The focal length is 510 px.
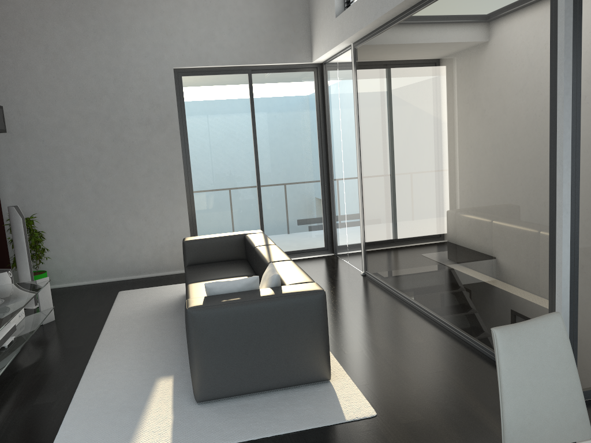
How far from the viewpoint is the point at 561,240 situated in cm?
286

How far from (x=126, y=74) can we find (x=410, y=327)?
15.3 feet

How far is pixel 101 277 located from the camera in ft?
22.1

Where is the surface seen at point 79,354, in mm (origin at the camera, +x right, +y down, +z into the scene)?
(-1815, 1120, 4310)

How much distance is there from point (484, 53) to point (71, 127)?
5.05 m

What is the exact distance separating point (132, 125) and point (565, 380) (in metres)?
5.95

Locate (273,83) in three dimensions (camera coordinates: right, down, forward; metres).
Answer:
(-0.30, -1.89, 7.02)

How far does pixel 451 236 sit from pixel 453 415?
153 cm

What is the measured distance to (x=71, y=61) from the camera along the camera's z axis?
6.31m

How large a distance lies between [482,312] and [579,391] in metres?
1.97

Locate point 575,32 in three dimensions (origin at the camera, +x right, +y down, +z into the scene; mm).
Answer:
(1478, -999, 2705)

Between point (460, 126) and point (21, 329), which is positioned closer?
point (460, 126)

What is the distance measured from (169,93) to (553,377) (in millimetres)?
5896

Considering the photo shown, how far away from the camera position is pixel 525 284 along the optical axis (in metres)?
3.22

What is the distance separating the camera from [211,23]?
662 cm

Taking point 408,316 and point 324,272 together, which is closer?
point 408,316

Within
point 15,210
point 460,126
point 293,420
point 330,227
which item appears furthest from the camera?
point 330,227

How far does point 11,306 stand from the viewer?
434cm

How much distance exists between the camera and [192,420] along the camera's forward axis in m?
3.11

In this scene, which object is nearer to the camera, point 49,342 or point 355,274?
point 49,342

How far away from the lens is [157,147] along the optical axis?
6.67 meters

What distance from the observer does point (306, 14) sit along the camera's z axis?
6865 millimetres

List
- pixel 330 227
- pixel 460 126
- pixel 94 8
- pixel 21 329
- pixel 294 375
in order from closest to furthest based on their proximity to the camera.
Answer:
pixel 294 375 < pixel 460 126 < pixel 21 329 < pixel 94 8 < pixel 330 227
